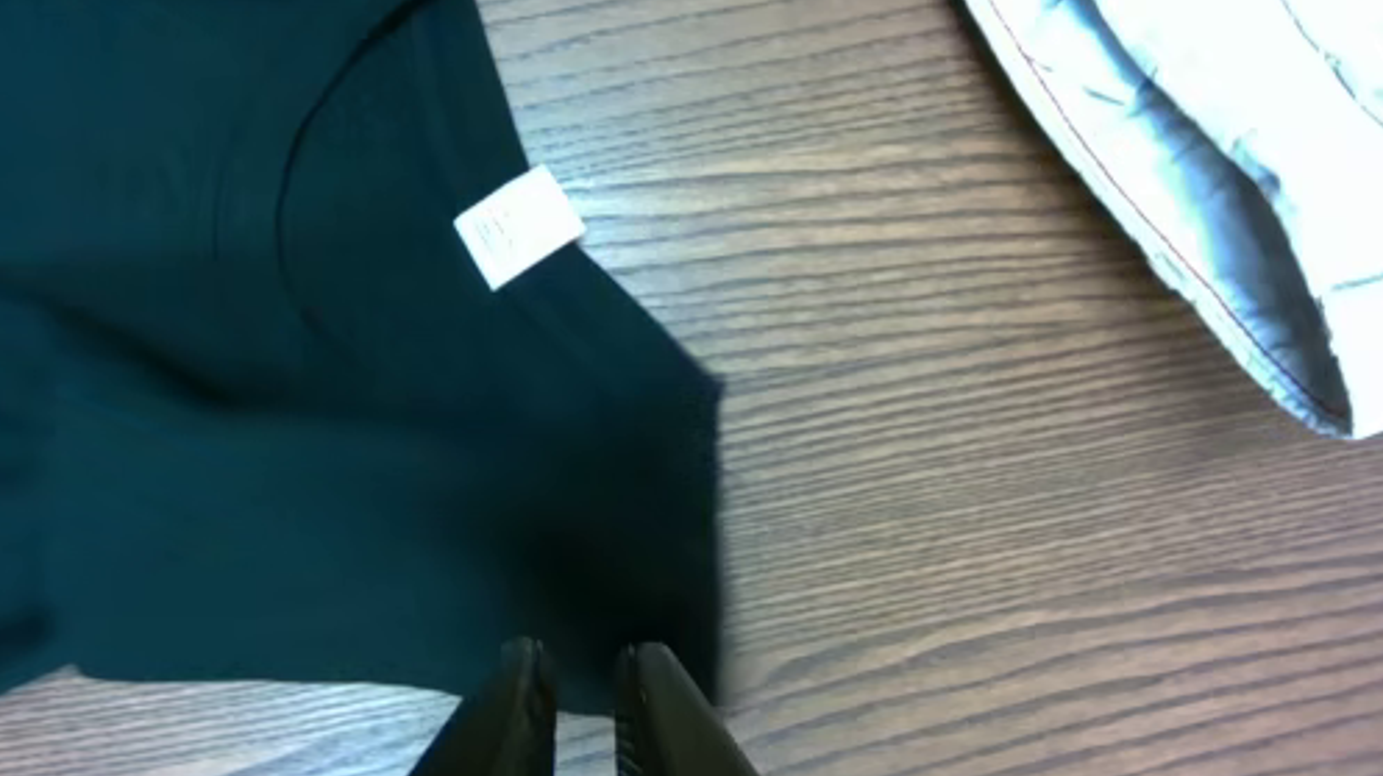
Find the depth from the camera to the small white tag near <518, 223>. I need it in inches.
Along the camera's viewing axis, the small white tag near <518, 223> is 11.7 inches out.
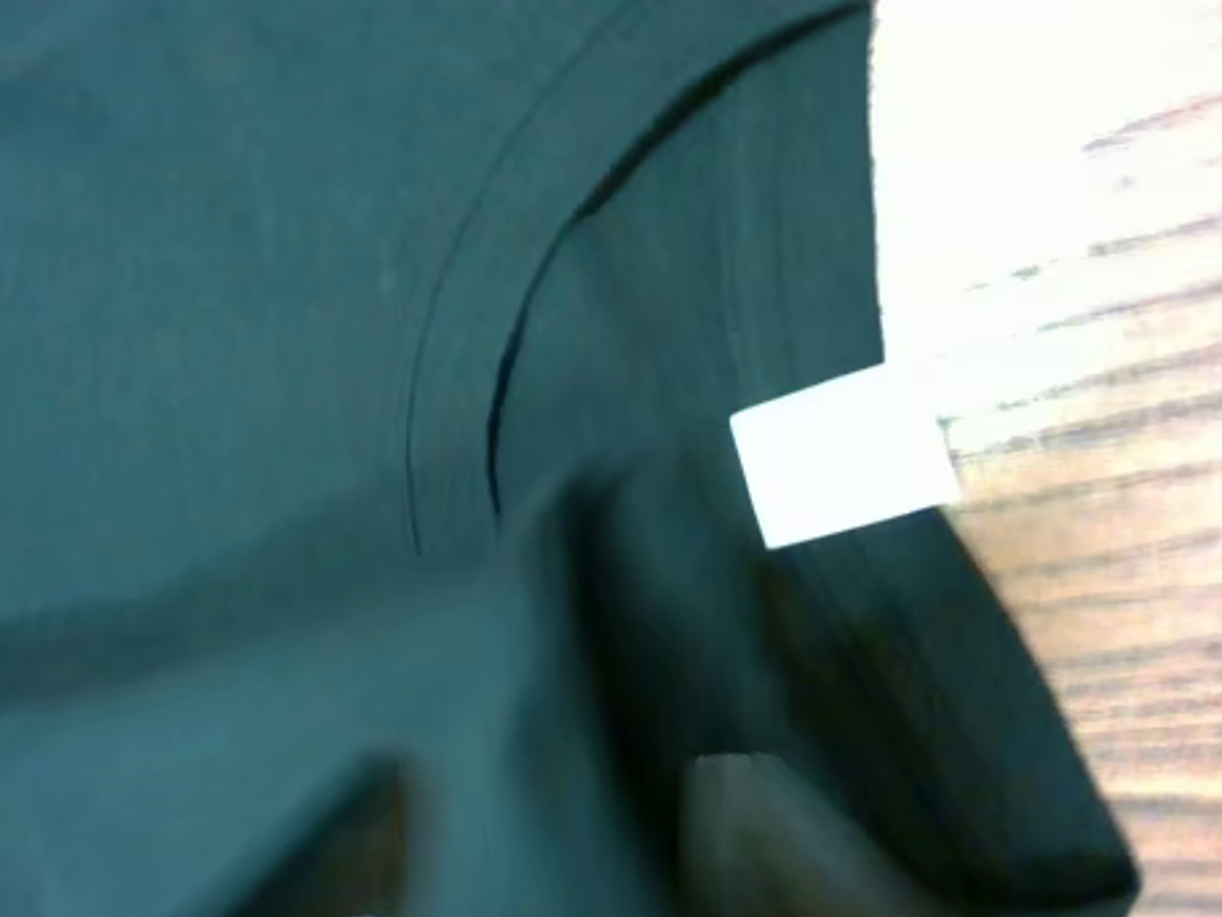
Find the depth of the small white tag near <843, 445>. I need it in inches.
Along the camera's viewing axis, the small white tag near <843, 445> is 6.7 inches out.
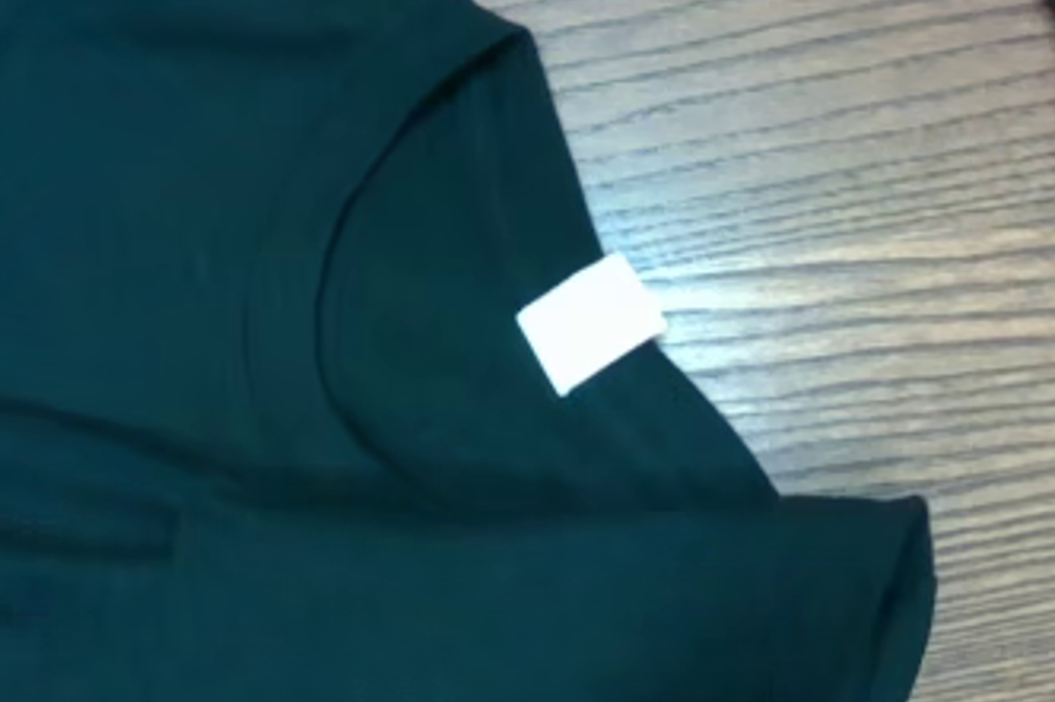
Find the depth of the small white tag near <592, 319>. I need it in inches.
Along the camera's viewing axis, the small white tag near <592, 319> is 11.7 inches out.
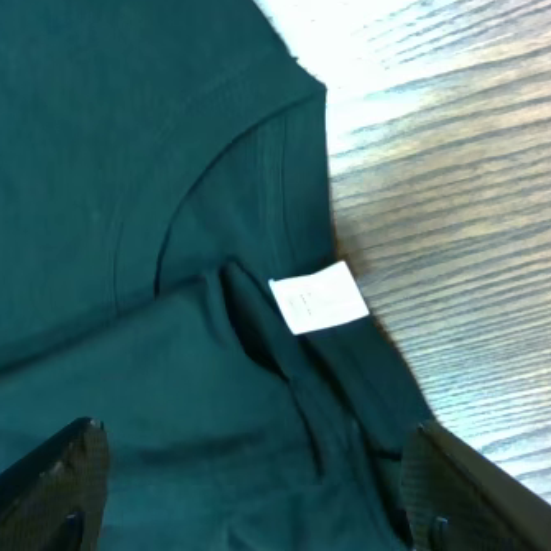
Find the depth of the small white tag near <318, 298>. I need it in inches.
Along the camera's viewing axis, the small white tag near <318, 298> is 9.0 inches out.
